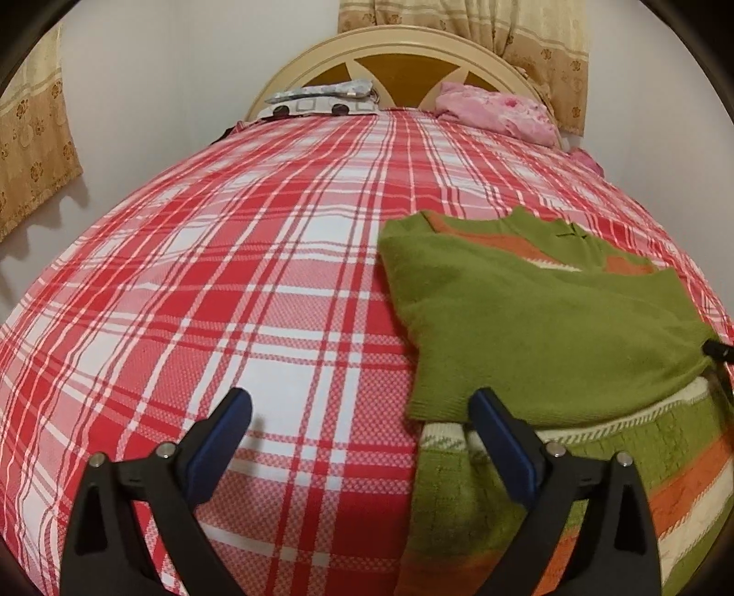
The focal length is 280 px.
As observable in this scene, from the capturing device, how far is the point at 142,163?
42.66 inches

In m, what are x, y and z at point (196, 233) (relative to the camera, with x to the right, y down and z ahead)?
(-0.185, -0.090, 0.270)

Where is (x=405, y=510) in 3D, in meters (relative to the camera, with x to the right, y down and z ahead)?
(0.020, 0.087, 0.100)

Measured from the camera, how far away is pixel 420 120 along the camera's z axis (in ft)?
2.97

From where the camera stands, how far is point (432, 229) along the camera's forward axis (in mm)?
231

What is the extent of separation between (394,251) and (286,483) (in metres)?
0.14

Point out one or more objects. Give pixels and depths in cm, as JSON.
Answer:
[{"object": "green sweater", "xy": [551, 329], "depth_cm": 13.6}, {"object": "patterned pillow", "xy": [321, 102], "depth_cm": 101.6}, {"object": "bed", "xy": [257, 256], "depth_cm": 22.9}]

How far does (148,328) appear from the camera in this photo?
0.571ft

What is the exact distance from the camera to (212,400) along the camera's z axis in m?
0.14

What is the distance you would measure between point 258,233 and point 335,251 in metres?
0.09

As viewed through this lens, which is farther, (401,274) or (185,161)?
(185,161)

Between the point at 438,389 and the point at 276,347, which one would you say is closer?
the point at 438,389

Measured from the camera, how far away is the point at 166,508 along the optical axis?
0.04m

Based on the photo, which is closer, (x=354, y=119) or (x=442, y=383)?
(x=442, y=383)

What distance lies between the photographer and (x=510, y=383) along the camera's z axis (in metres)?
0.12

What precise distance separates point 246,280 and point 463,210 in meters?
0.24

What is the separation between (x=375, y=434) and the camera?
127mm

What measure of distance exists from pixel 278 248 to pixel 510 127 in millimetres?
1180
